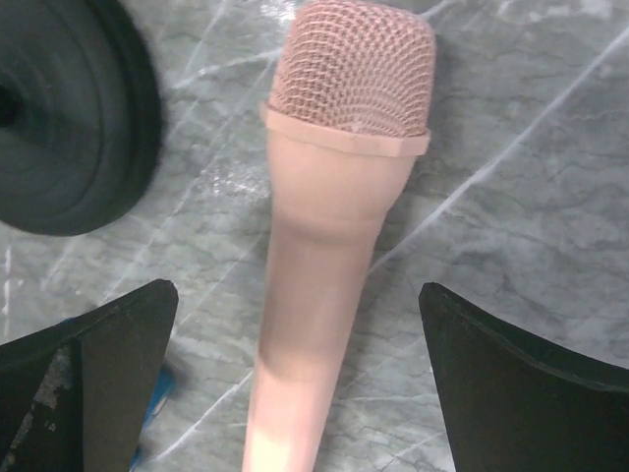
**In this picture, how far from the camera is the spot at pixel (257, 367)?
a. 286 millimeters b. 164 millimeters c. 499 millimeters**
b. 164 millimeters

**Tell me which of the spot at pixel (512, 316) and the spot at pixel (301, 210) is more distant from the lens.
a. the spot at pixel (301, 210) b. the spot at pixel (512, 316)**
b. the spot at pixel (512, 316)

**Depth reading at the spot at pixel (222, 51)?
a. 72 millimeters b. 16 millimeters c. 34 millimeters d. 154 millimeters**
d. 154 millimeters

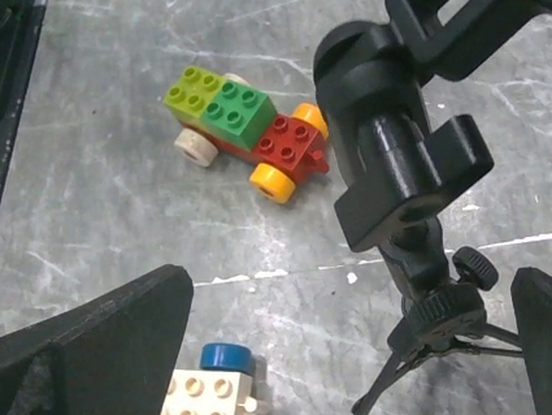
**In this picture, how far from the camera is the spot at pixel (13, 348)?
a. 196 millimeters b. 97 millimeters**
b. 97 millimeters

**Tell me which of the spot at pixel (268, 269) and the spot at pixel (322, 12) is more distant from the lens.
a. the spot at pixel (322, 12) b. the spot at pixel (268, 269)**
a. the spot at pixel (322, 12)

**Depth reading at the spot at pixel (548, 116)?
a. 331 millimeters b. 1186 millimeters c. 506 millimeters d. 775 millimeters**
a. 331 millimeters

